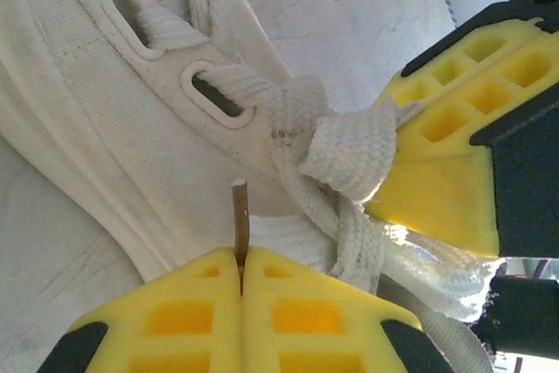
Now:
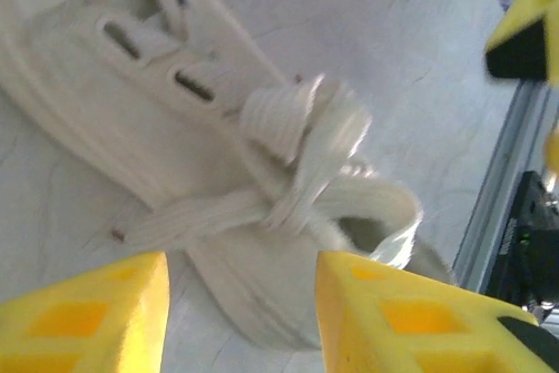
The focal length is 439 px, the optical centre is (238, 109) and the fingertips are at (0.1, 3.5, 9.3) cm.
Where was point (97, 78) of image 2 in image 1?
[93, 60]
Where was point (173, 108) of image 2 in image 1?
[186, 119]
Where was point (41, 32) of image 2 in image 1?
out of view
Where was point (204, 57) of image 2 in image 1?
[233, 59]
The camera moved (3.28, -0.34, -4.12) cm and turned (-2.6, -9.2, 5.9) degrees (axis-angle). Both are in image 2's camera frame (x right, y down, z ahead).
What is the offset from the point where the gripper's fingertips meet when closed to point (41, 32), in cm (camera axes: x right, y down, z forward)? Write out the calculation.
Match in image 1: out of view, so can't triangulate
Estimated depth ≈ 14.9 cm
Right of the camera = (x − centre x) × depth ÷ focal length = (41 − 238) × 14.9 ÷ 439 = -6.7 cm
Down from the camera = (y − centre y) × depth ÷ focal length = (32 − 109) × 14.9 ÷ 439 = -2.6 cm
Offset = (right, down, depth) − fingertips = (-6.7, -2.6, 14.9) − (0.1, 3.5, 9.3) = (-6.8, -6.1, 5.6) cm
Is that point where the fingertips would close? no
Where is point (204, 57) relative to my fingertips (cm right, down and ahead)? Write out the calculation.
Match in image 1: (233, 59)
Lens distortion: small
Without the rotation = (233, 59) rotated by (2.6, 9.2, -5.9) degrees = (298, 35)
Parallax in x = 298 − 204 = 94 px
Pixels from centre = 298 − 238 = 60 px
Depth = (focal length × move right − pixels from centre × move ahead) ÷ parallax = (439 × 3.28 − 60 × (-4.12)) ÷ 94 = (1439.92 − (-247.2)) ÷ 94 = 1687.12 ÷ 94 = 17.9 cm
Right of the camera = (x − centre x) × depth ÷ focal length = (204 − 238) × 17.9 ÷ 439 = -1.4 cm
Down from the camera = (y − centre y) × depth ÷ focal length = (57 − 109) × 17.9 ÷ 439 = -2.1 cm
Offset = (right, down, depth) − fingertips = (-1.4, -2.1, 17.9) − (0.1, 3.5, 9.3) = (-1.5, -5.6, 8.6) cm
Is that point where the fingertips would close? no
